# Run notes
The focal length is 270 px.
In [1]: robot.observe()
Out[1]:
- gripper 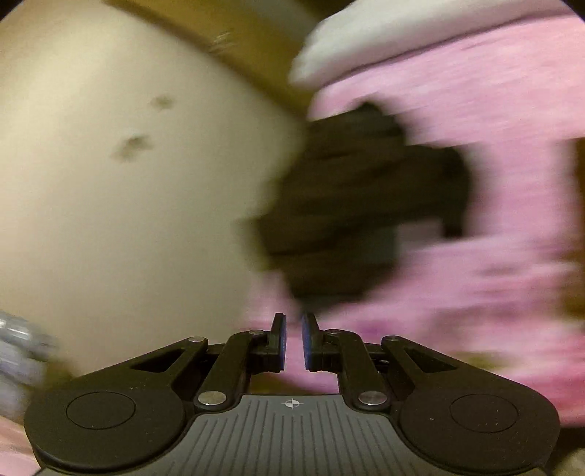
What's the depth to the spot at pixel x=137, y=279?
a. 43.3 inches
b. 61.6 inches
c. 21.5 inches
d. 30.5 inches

a. 43.3 inches

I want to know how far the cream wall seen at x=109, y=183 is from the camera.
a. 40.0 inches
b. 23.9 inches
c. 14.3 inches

a. 40.0 inches

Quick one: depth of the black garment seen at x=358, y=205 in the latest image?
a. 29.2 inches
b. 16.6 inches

b. 16.6 inches

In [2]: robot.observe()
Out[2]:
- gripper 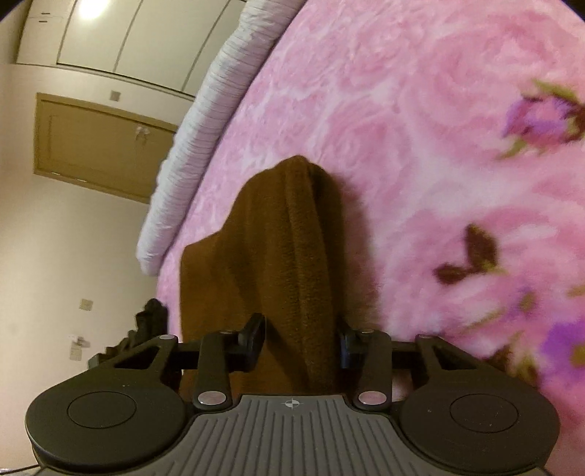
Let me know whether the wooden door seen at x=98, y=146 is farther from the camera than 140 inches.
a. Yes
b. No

b. No

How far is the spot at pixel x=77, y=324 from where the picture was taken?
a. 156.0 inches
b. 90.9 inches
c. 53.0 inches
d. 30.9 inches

c. 53.0 inches

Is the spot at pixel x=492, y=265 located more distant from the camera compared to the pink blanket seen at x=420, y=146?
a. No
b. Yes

a. No

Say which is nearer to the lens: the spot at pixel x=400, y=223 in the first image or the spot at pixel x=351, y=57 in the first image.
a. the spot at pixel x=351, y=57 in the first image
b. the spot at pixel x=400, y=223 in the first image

b. the spot at pixel x=400, y=223 in the first image

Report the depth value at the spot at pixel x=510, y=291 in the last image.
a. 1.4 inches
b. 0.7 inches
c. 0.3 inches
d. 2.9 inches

d. 2.9 inches

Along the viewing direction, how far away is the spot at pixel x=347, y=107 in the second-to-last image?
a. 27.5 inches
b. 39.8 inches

a. 27.5 inches

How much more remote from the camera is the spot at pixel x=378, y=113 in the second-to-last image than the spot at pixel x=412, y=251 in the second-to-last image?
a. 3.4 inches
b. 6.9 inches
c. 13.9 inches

a. 3.4 inches

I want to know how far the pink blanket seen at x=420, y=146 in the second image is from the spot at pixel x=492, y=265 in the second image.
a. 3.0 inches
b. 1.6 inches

a. 3.0 inches

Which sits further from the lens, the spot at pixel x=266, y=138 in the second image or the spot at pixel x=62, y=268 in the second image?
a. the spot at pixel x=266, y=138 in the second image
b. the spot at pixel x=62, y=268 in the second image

b. the spot at pixel x=62, y=268 in the second image

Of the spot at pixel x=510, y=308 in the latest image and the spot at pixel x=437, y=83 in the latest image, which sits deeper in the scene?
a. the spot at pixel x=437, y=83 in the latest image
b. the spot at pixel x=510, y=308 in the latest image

a. the spot at pixel x=437, y=83 in the latest image

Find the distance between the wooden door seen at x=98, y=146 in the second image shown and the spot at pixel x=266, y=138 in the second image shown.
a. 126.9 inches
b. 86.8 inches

b. 86.8 inches

